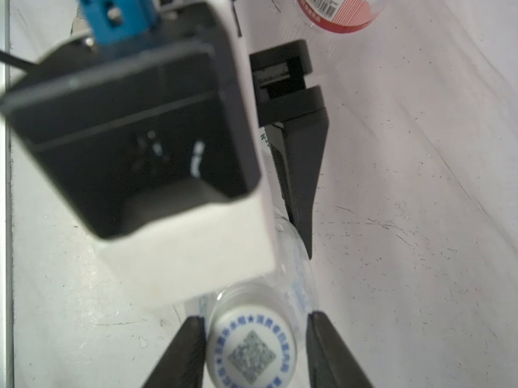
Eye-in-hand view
Query: Euclidean distance, fingertips → the white-wrapped bottle seen at <255, 315>?
Result: roughly 8 millimetres
Query: Gripper-to-white bottle cap seen at <252, 347> alignment offset, please.
Result: left by 1 millimetre, down by 2 millimetres
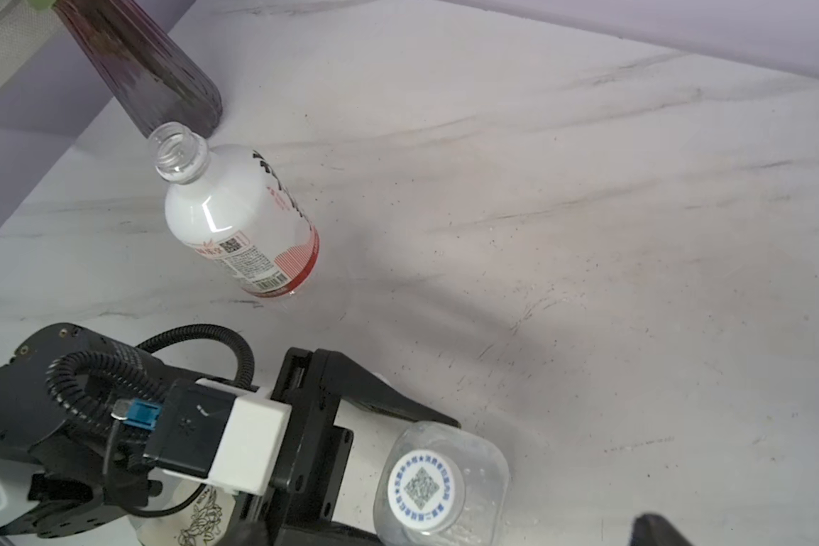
Query: Euclidean distance, fingertips → the white bottle cap seen at <425, 489>?
Result: roughly 111 millimetres
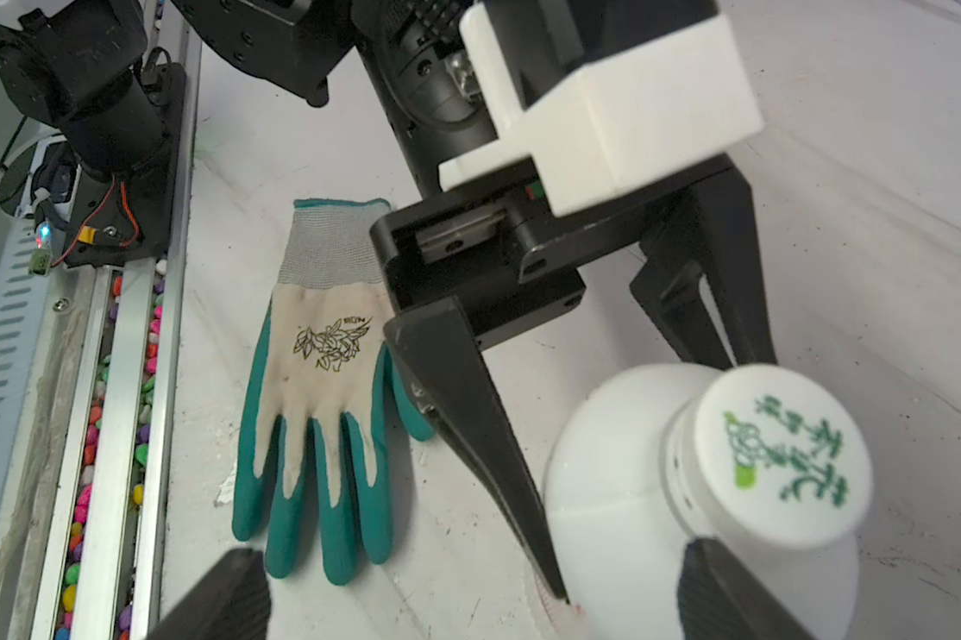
Query: Euclidean distance, fingertips → the white cap seen at <768, 454>?
Result: roughly 54 millimetres
